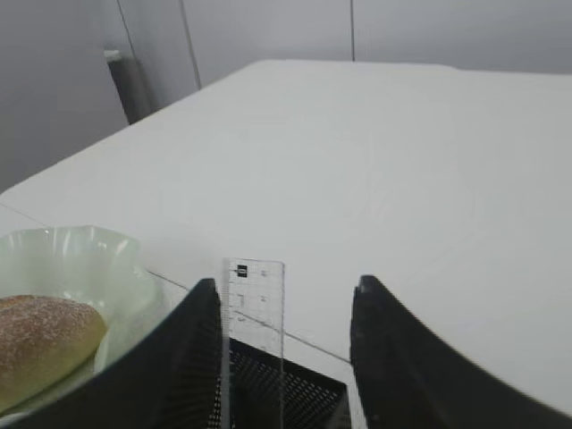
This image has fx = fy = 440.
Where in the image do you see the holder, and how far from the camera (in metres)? (295, 393), 0.180 metres
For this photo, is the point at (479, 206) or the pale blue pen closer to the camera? No pale blue pen in view, so I can't say.
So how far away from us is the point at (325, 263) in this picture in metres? Its depth is about 0.378 metres.
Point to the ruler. (255, 332)
